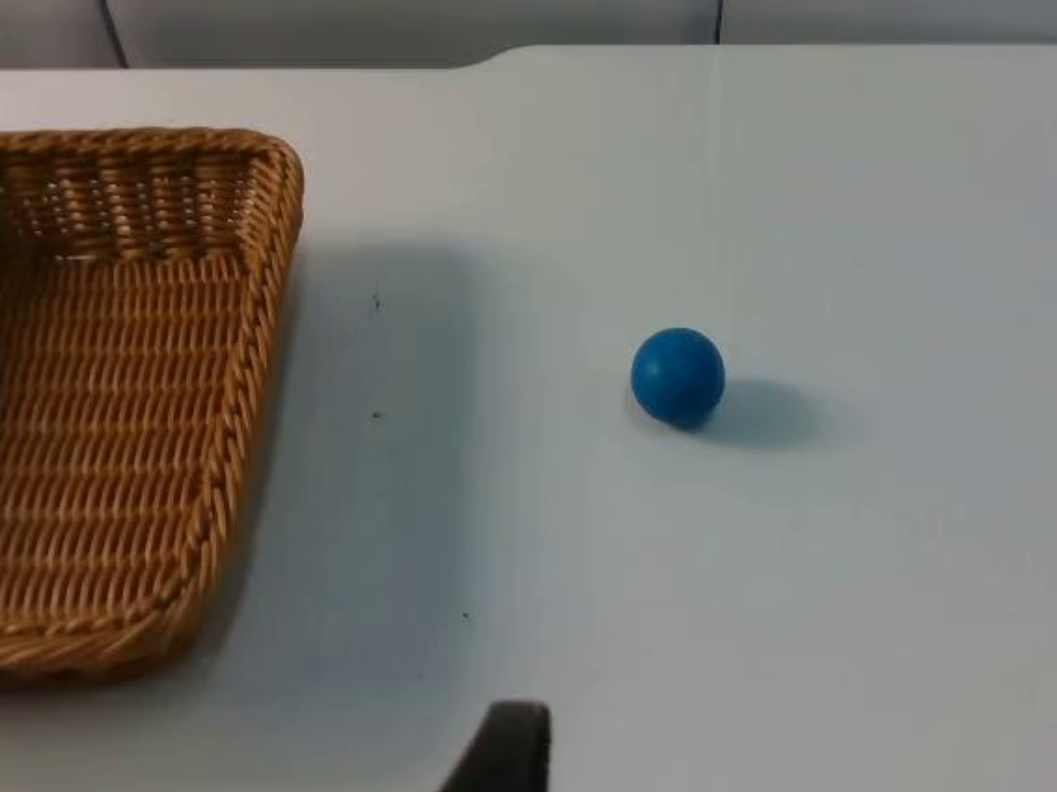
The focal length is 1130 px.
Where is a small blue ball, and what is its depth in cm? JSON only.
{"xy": [675, 373], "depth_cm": 49.2}
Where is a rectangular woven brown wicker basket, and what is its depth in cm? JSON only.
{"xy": [131, 373], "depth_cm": 53.2}
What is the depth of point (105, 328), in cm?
55.1
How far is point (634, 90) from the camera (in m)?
0.707
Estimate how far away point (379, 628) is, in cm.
45.2
